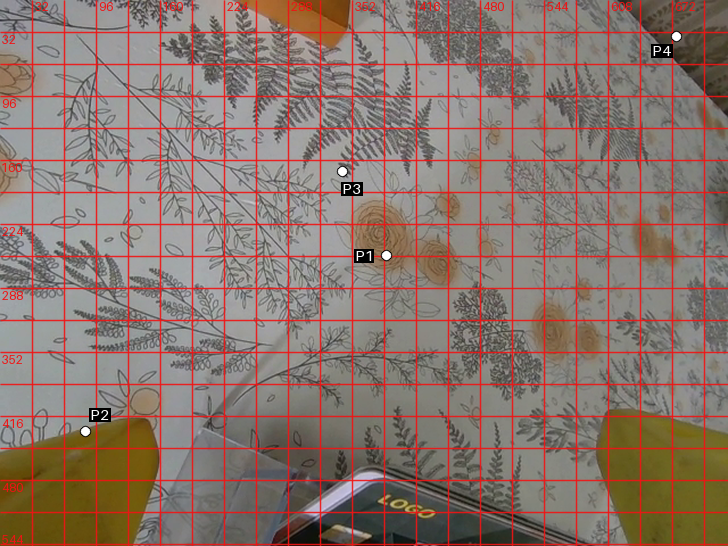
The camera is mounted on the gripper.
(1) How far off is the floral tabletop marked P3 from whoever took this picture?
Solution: 240 millimeters
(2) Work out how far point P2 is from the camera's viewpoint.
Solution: 85 millimeters
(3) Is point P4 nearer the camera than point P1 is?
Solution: No
